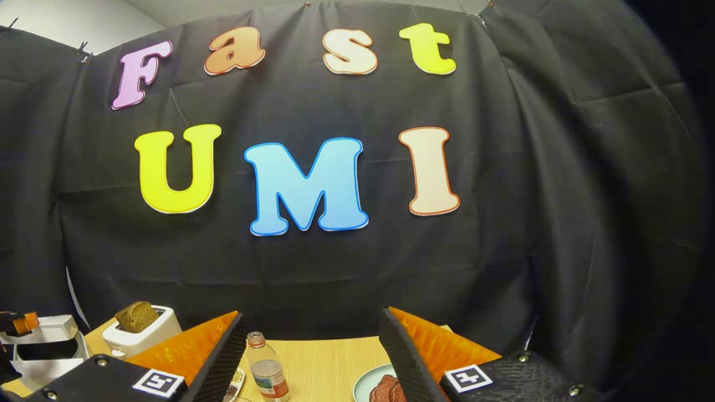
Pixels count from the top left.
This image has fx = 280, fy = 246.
Measured from the camera, the spot at pixel (457, 58) is 89.1 centimeters away.
The scene depth at the spot at pixel (458, 206) is 83.6 centimeters.
In camera coordinates, the spot at pixel (292, 40) has a depth of 81.6 centimeters.
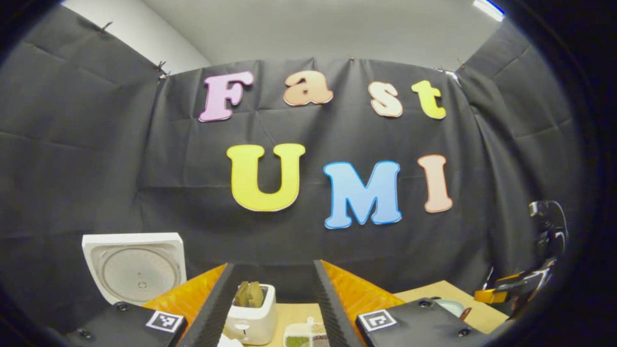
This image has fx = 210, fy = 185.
Measured from the camera, the spot at pixel (343, 42) is 198.0 centimeters away.
The scene depth at the spot at pixel (400, 56) is 203.9 centimeters.
In camera coordinates, the spot at pixel (205, 110) has a depth of 96.4 centimeters.
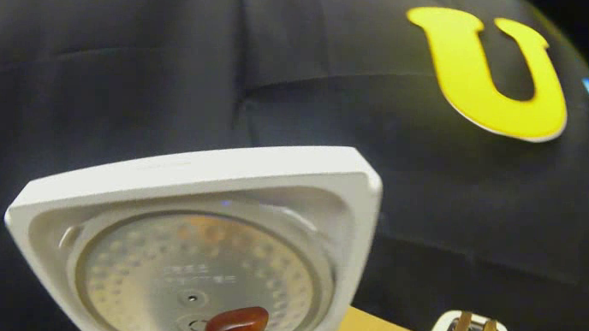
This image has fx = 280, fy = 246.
Measured from the camera, the spot at pixel (395, 62) is 52.0 centimeters away.
The scene depth at the spot at pixel (456, 256) is 48.1 centimeters.
In camera coordinates, the spot at pixel (219, 125) has a depth of 68.5 centimeters.
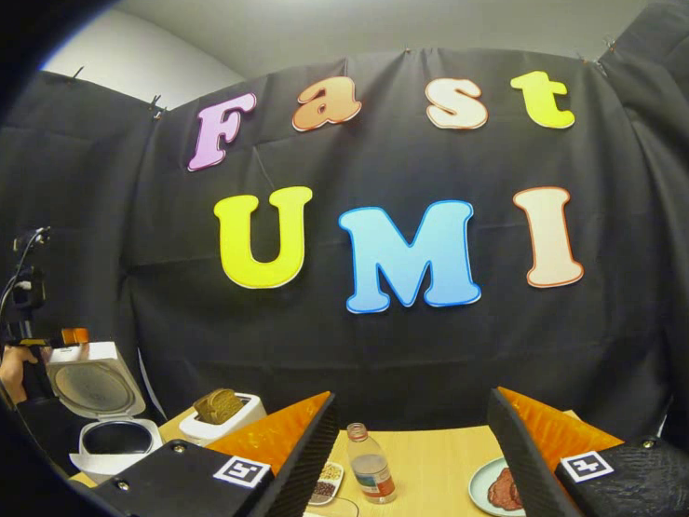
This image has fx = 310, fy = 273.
Measured from the camera, the spot at pixel (568, 263) is 64.2 centimeters away.
The scene depth at the spot at pixel (520, 168) is 72.0 centimeters.
In camera coordinates, the spot at pixel (210, 172) has a depth of 94.8 centimeters.
